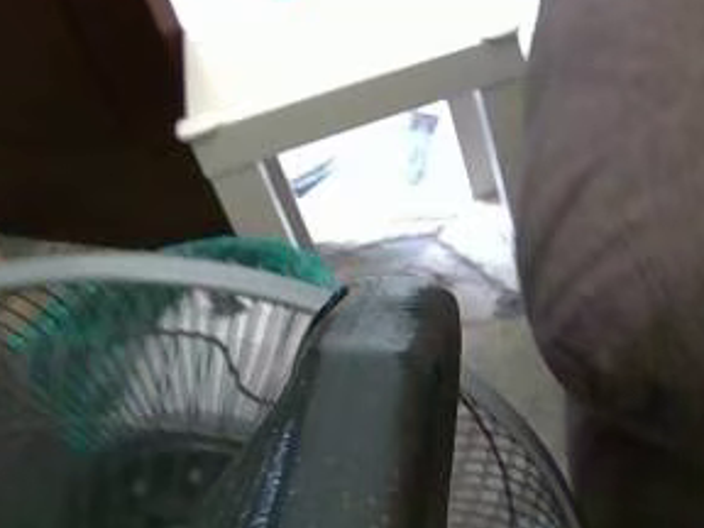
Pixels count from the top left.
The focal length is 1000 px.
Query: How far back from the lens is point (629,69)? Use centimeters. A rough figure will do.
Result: 33 centimeters
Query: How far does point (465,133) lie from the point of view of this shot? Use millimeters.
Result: 1305 millimeters
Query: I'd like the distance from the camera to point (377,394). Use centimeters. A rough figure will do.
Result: 7 centimeters
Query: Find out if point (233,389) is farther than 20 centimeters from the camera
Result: Yes
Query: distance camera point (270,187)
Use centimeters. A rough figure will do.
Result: 100 centimeters
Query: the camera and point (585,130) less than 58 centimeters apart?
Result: Yes
